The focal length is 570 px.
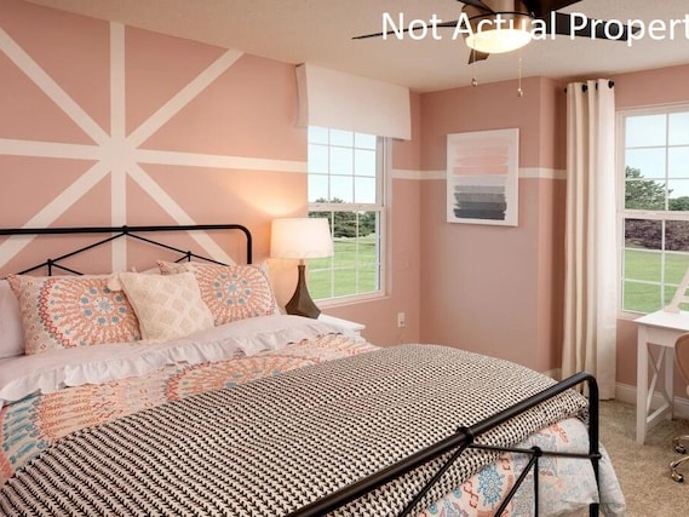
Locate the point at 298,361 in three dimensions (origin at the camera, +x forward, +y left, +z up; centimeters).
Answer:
(242, 20, -44)

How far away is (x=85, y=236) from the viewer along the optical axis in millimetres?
3012

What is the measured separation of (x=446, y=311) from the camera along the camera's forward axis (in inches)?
191

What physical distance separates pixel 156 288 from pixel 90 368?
1.97ft

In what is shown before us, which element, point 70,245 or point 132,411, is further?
point 70,245

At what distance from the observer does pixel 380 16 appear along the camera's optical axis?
292 cm

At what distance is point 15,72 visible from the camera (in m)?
2.74

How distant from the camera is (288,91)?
153 inches

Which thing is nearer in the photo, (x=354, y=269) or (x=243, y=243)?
(x=243, y=243)

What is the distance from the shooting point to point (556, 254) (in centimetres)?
443

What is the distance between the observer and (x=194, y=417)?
1.67 meters

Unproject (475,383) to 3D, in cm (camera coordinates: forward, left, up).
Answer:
(199, -46, -44)

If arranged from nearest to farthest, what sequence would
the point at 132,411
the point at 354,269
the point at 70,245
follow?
the point at 132,411, the point at 70,245, the point at 354,269

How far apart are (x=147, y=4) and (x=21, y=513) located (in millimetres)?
2370

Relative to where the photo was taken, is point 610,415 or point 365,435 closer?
point 365,435

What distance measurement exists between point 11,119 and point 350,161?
240 cm

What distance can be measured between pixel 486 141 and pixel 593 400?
9.34ft

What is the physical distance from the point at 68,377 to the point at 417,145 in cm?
355

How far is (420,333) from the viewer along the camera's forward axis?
506 centimetres

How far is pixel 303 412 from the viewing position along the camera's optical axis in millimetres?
1696

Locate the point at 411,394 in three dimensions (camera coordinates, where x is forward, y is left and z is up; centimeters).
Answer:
(185, -22, -44)

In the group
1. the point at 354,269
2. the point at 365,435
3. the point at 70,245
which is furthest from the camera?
the point at 354,269

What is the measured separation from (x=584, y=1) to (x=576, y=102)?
149 centimetres
